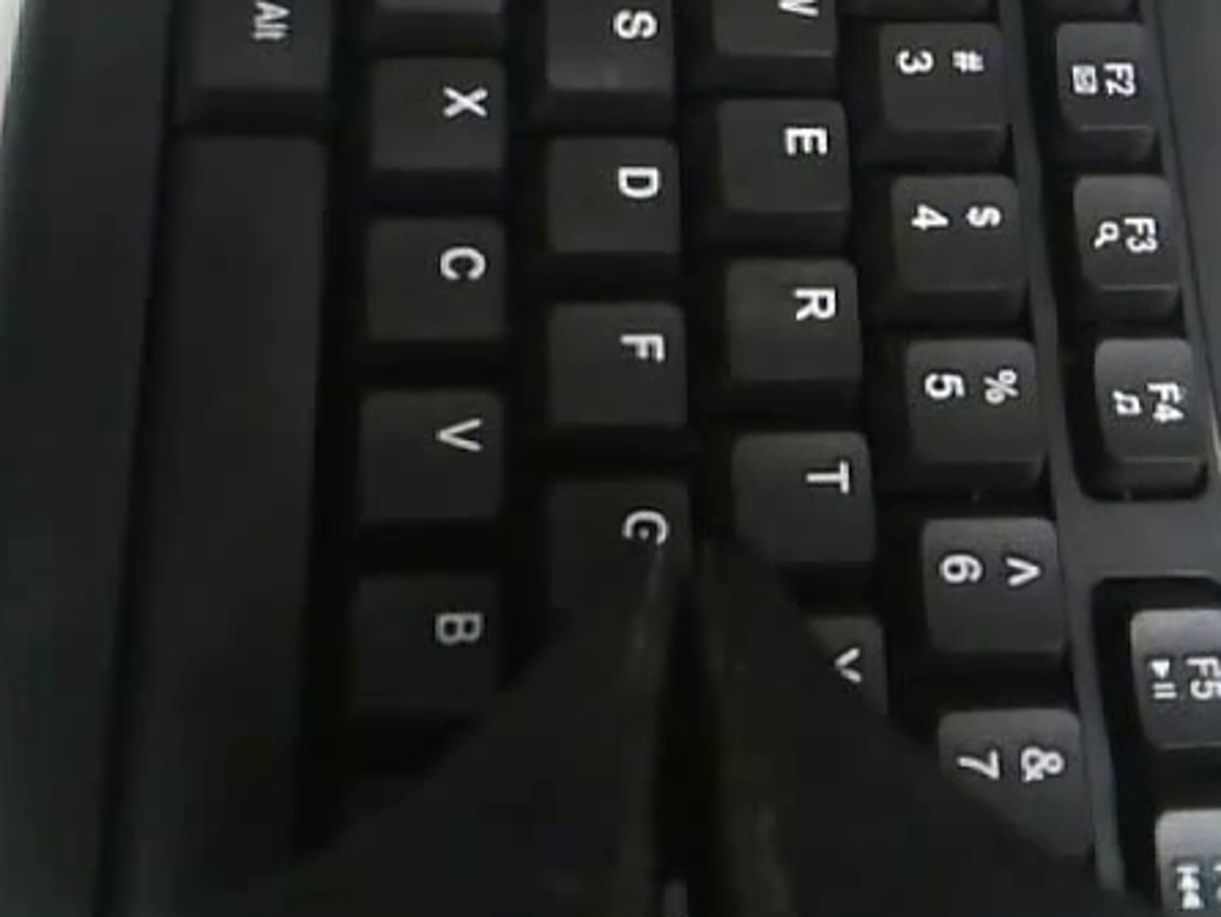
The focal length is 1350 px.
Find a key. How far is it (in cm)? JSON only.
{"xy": [255, 42], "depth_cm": 14.9}
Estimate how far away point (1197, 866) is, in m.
0.13
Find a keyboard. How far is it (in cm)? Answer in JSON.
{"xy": [570, 151], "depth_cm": 14.8}
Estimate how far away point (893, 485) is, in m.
0.14
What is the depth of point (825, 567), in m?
0.14
